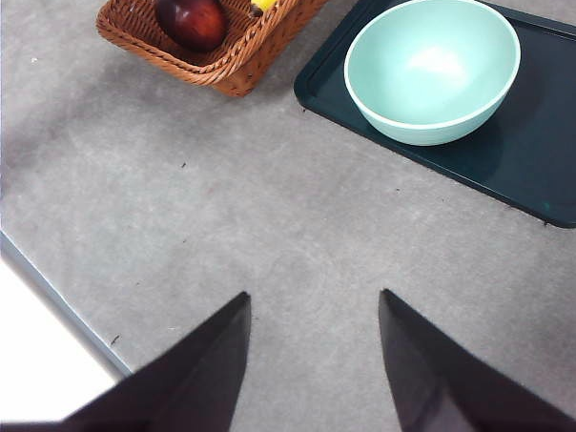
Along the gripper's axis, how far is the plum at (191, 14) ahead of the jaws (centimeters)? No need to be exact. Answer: 33
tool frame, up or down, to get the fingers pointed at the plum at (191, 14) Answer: up
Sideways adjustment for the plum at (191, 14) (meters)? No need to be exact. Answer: left: 0.11
